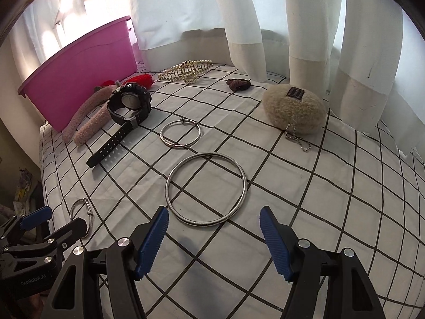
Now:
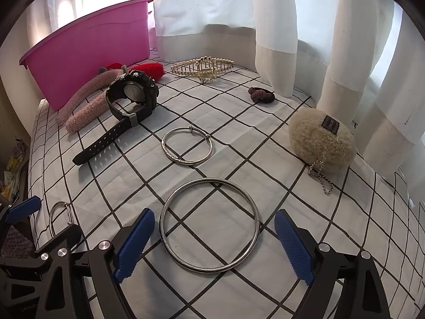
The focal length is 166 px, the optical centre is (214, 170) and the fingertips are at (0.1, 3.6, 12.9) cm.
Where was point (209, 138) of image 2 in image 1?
[197, 125]
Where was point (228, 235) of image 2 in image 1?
[221, 193]
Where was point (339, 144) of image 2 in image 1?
[305, 106]
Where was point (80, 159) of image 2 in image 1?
[93, 161]
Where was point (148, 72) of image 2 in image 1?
[140, 82]
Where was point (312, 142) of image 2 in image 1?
[281, 109]
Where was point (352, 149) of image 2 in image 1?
[320, 109]
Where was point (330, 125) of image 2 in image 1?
[295, 93]
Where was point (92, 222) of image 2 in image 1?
[109, 206]
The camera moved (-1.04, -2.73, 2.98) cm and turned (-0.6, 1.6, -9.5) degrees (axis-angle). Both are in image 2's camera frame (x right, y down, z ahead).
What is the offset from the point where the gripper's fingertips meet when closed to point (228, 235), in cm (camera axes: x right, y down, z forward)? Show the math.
In image 1: (221, 193)
Lens distortion: too large to triangulate
Estimated depth: about 11.0 cm
Right of the camera: about 1.0 cm
Down from the camera: about 4.5 cm
Offset = (right, down, depth) - fingertips = (1.0, 4.5, 11.0) - (0.1, 3.6, 12.9) = (0.9, 0.9, -1.9) cm
If I closed now, would that point be between the fingertips? yes
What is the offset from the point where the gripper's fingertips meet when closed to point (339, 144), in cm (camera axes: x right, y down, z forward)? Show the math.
In image 1: (305, 106)
Lens distortion: too large to triangulate
Estimated depth: about 11.0 cm
Right of the camera: about 10.6 cm
Down from the camera: about -2.3 cm
Offset = (right, down, depth) - fingertips = (10.6, -2.3, 11.0) - (0.1, 3.6, 12.9) = (10.5, -5.9, -1.9) cm
If I closed now, would that point be between the fingertips? no
